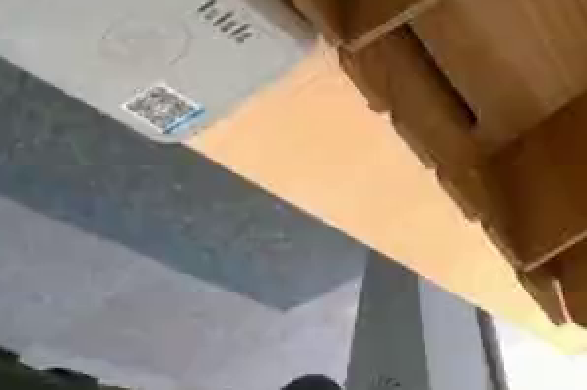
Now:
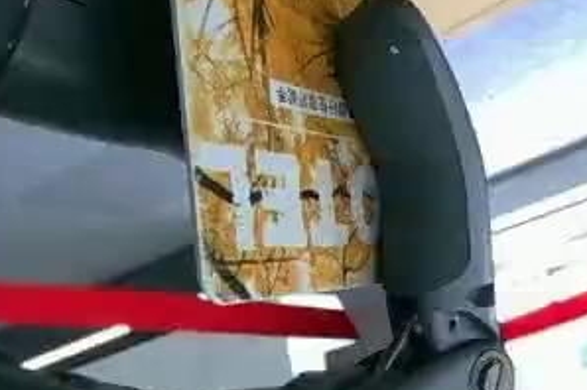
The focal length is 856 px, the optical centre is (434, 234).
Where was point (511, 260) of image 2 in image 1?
out of view
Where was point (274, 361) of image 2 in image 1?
out of view
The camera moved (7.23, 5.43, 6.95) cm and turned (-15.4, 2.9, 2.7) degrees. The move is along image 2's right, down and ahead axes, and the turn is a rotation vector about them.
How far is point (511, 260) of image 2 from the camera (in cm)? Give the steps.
Match in image 1: out of view, so can't triangulate
Depth by eye ≈ 384.4 cm
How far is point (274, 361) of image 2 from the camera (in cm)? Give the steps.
Match in image 1: out of view, so can't triangulate
Depth by eye ≈ 262.8 cm
